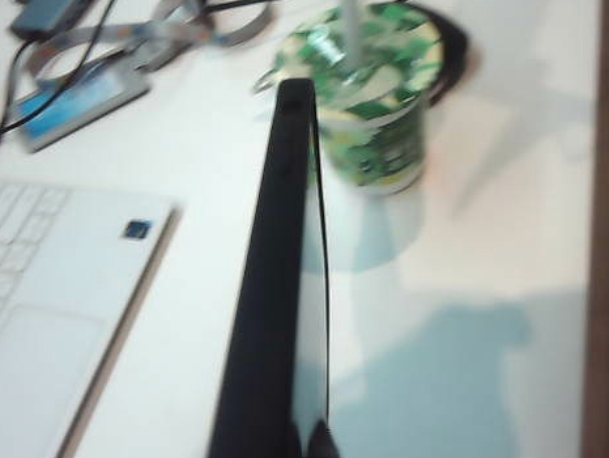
- Which is nearer to us in this shot, the phone seen at (79, 105) or the spot at (458, 251)?
- The spot at (458, 251)
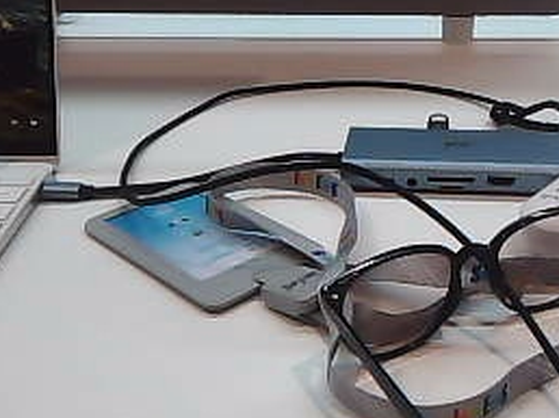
- Which is nearer to us in this shot, the spot at (42, 61) or the spot at (239, 252)?
- The spot at (239, 252)
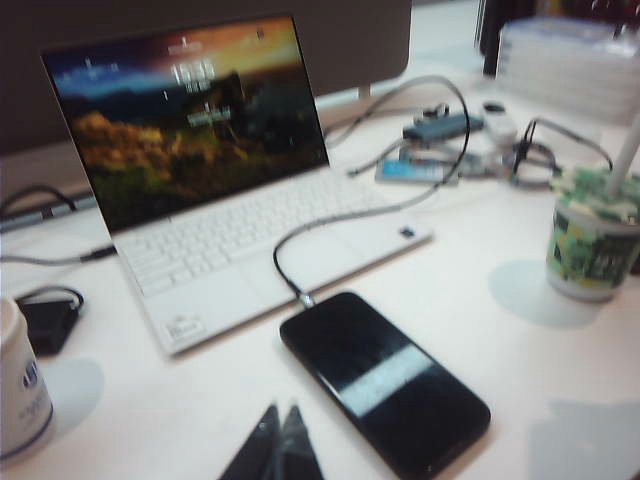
- Which is nearer to us in this shot, the charger plug seen at (305, 298) or the black phone seen at (385, 380)?
- The black phone
